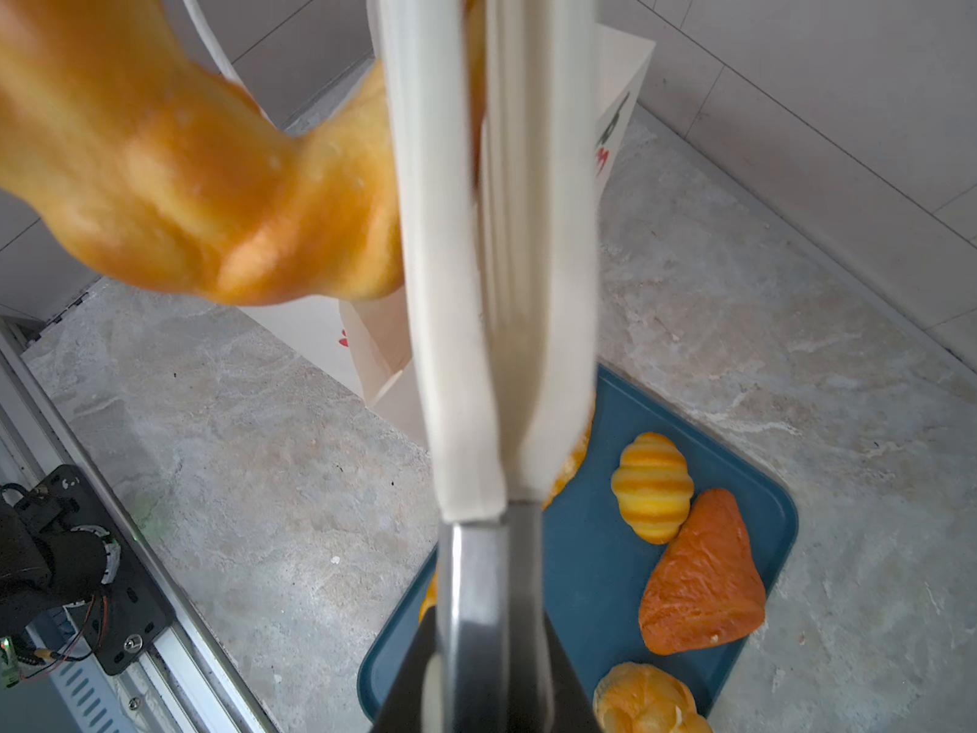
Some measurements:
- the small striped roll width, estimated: 0.073 metres
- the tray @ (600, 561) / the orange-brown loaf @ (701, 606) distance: 0.087 metres
